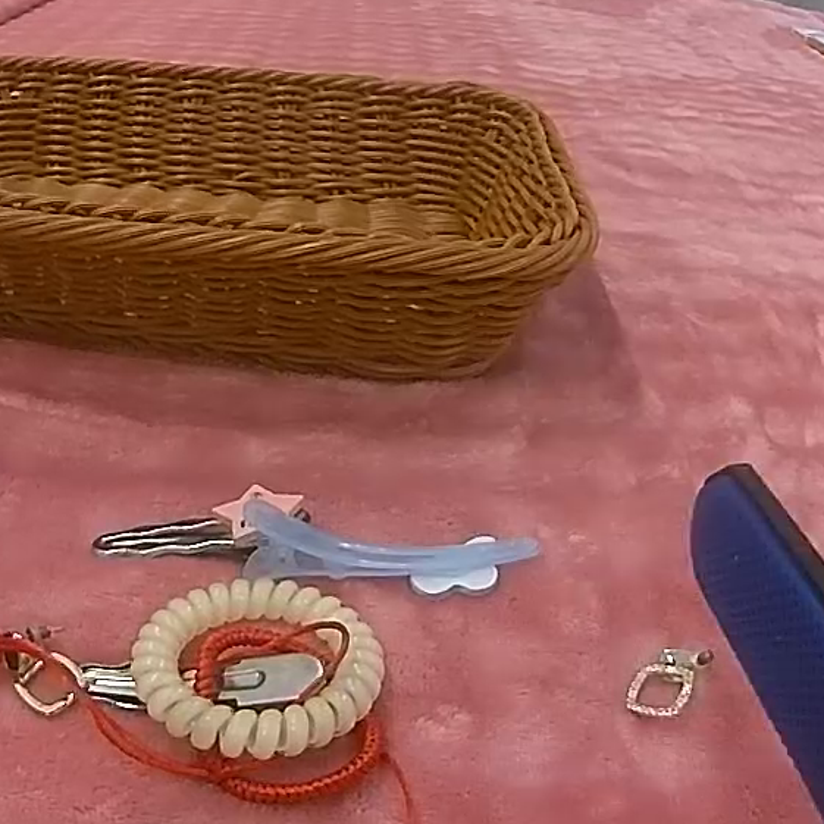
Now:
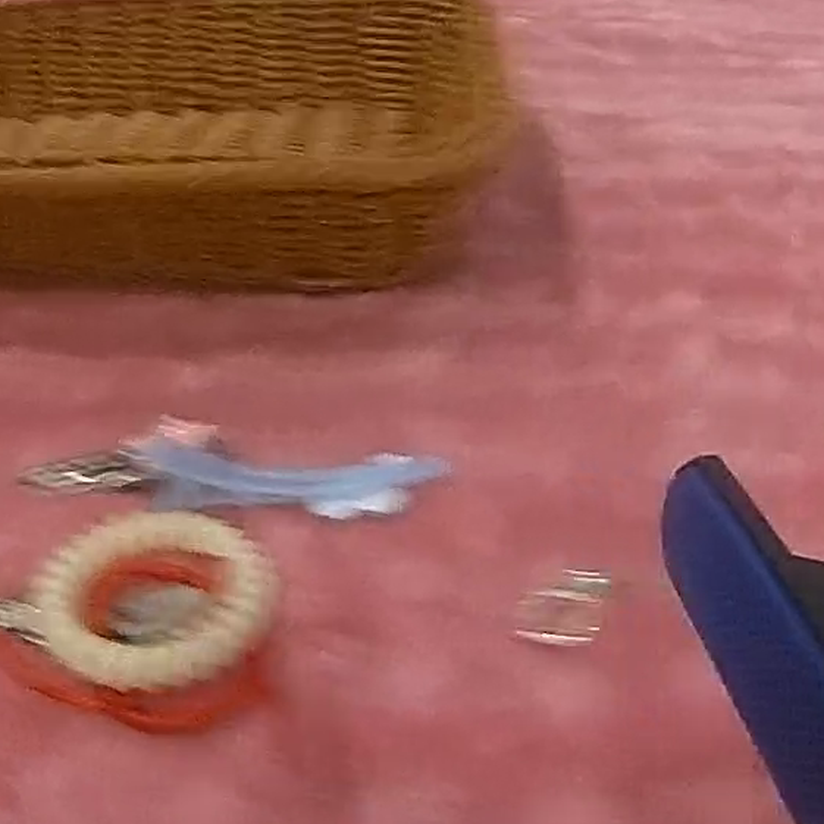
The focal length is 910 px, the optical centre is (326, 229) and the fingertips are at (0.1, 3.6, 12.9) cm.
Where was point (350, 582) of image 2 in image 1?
[450, 656]
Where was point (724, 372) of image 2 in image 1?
[776, 472]
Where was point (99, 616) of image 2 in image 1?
[202, 683]
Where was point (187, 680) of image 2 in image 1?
[302, 750]
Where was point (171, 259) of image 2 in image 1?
[230, 331]
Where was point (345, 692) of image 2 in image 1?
[458, 761]
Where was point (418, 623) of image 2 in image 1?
[520, 695]
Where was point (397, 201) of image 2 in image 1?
[484, 292]
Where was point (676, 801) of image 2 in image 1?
out of view
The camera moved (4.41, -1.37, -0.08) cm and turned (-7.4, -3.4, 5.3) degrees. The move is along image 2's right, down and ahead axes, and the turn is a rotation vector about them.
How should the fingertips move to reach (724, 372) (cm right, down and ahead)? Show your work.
Match in image 1: (776, 472)
Lens distortion: too large to triangulate
Depth by eye ≈ 26.7 cm
Right of the camera ≈ 12.7 cm
Down from the camera ≈ 4.5 cm
From the fingertips = (right, down, depth) − fingertips = (12.7, 4.5, 26.7) − (0.1, 3.6, 12.9) = (12.6, 0.9, 13.8) cm
Would closing now pinch that exact spot? no
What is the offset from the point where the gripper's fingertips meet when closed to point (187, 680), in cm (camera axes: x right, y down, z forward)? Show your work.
Match in image 1: (302, 750)
Lens distortion: too large to triangulate
Depth by eye ≈ 17.8 cm
Right of the camera ≈ -3.0 cm
Down from the camera ≈ 9.8 cm
From the fingertips = (right, down, depth) − fingertips = (-3.0, 9.8, 17.8) − (0.1, 3.6, 12.9) = (-3.1, 6.2, 4.9) cm
Would closing now pinch that exact spot? no
